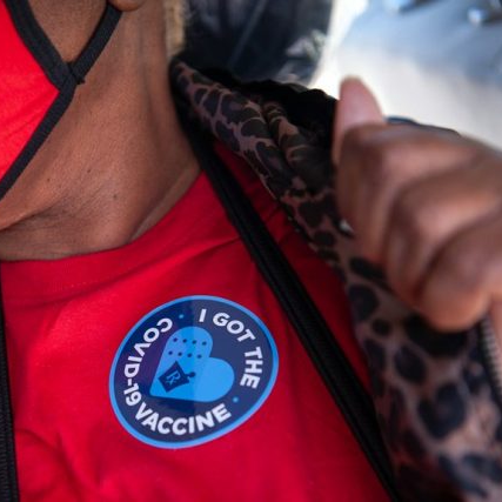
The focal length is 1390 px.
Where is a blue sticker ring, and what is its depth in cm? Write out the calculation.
Location: (192, 372)
Edge pixels: (115, 414), (268, 329)
Apparent span = √((268 − 115)² + (414 − 329)²) = 175 px
True span ≈ 6.3 cm
Depth = focal length × true span / apparent span = 1390 × 6.3 / 175 = 50.0 cm
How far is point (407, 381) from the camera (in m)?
0.423
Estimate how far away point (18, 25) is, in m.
0.478
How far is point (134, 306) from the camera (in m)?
0.530
